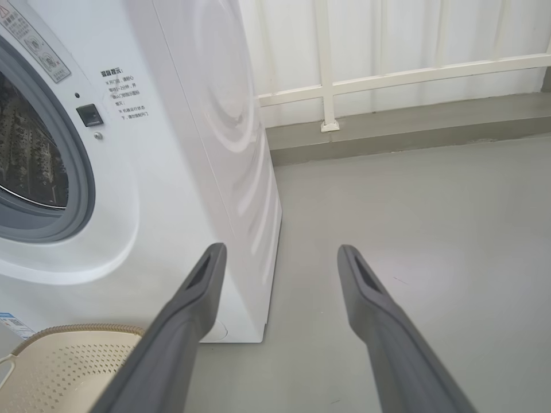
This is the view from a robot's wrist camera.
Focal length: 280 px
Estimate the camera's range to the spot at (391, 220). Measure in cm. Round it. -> 75 cm, roughly.
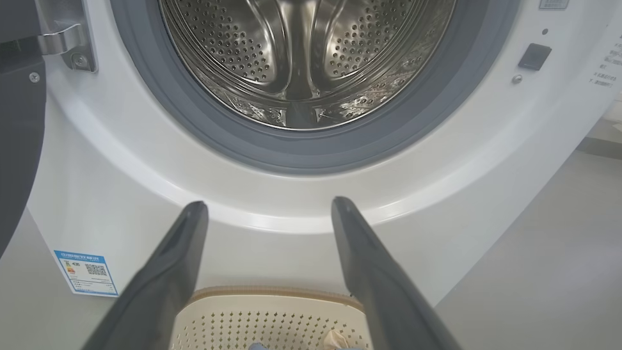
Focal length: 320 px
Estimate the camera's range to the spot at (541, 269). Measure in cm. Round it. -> 75 cm, roughly.
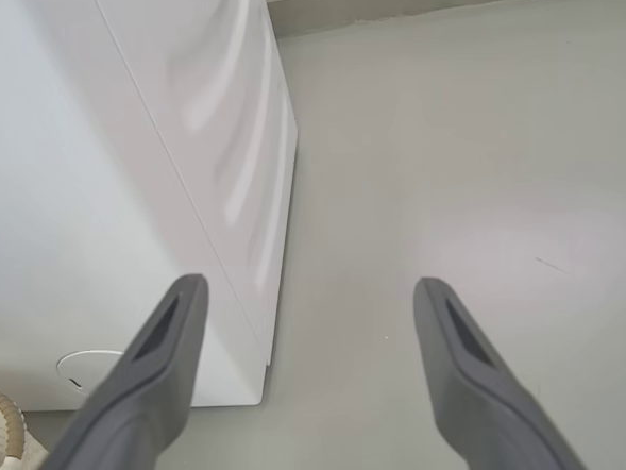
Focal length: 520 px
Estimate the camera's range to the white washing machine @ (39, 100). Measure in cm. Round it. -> 23 cm, roughly.
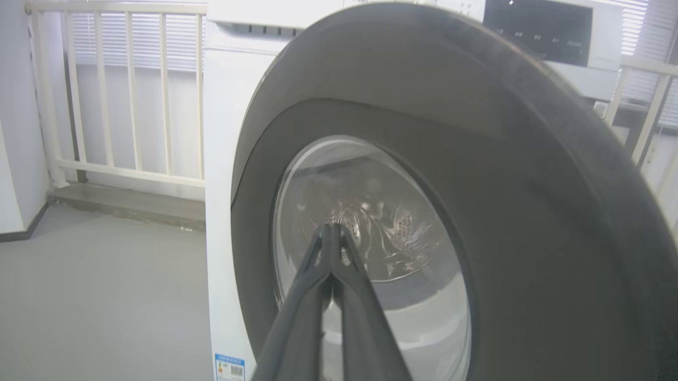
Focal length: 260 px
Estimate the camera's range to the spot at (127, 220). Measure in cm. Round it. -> 128 cm, roughly.
